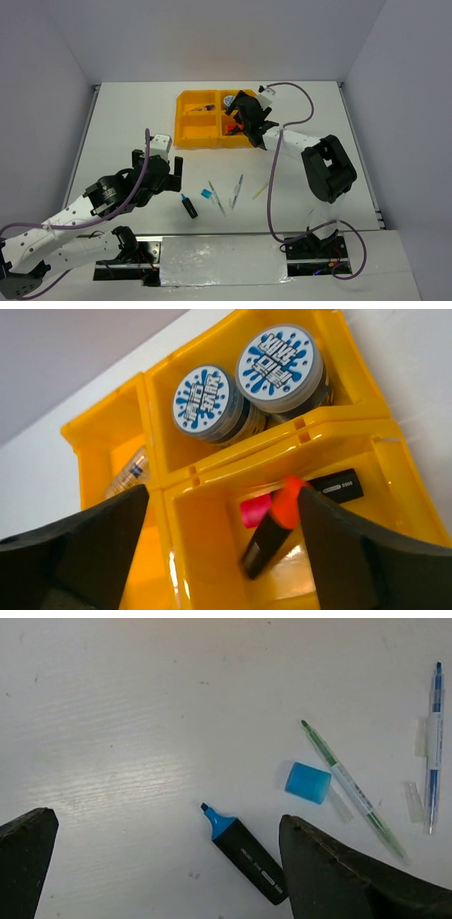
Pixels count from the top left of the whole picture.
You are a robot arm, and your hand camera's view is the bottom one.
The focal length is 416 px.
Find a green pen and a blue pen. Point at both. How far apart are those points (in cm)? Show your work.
Green pen: pixel (354, 789), depth ≈ 33.8 cm
Blue pen: pixel (434, 745), depth ≈ 34.4 cm
Offset across the image ≈ 8.0 cm
Depth offset = 34.4 - 33.8 = 0.6 cm
Distance = sqrt(offset across the image^2 + depth offset^2) = sqrt(8.0^2 + 0.6^2) = 8.0 cm
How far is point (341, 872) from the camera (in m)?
0.09
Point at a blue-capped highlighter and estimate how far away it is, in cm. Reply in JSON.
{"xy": [245, 852], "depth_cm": 32.6}
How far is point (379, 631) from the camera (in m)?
0.35
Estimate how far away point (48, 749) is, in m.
0.35
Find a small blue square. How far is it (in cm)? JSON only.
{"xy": [308, 782], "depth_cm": 33.3}
